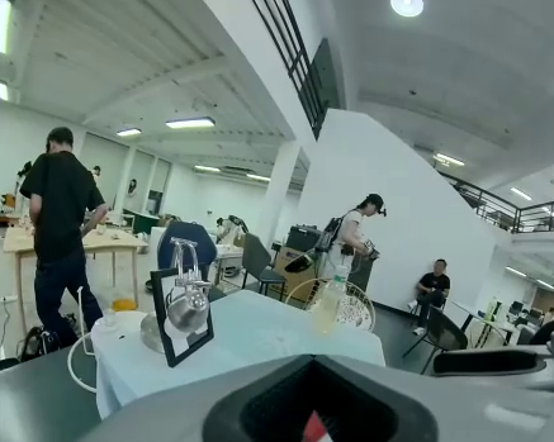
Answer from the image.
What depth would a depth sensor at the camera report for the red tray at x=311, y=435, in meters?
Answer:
Roughly 0.19 metres.
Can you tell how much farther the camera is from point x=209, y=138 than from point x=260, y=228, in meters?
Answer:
Roughly 1.20 metres.
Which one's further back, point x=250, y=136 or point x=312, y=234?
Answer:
Point x=250, y=136.
